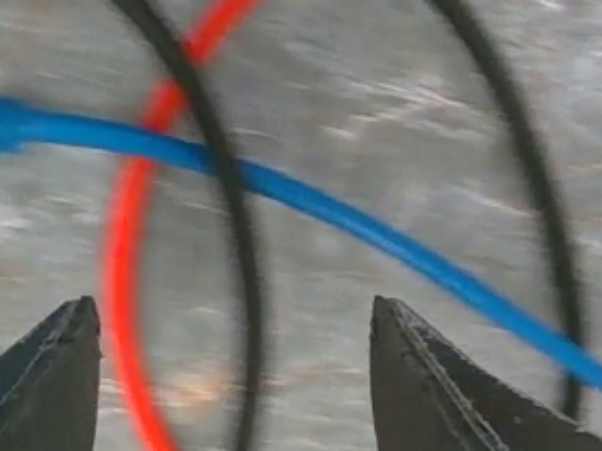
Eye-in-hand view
<question>Give me the range from the camera to pixel (x=252, y=156). (Unit: cm) Format: JSON</question>
<answer>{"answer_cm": 21.4}</answer>
<question>Give me the range from the camera to pixel (x=364, y=288). (Unit: cm) Format: JSON</question>
<answer>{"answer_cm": 23.4}</answer>
<question>Give me the range from the camera to pixel (x=488, y=230). (Unit: cm) Format: JSON</question>
<answer>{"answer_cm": 24.3}</answer>
<question>Give me the range from the camera to pixel (x=358, y=26). (Unit: cm) Format: JSON</question>
<answer>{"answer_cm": 21.6}</answer>
<question>Give me the range from the camera to pixel (x=188, y=360). (Unit: cm) Format: JSON</question>
<answer>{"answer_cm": 22.1}</answer>
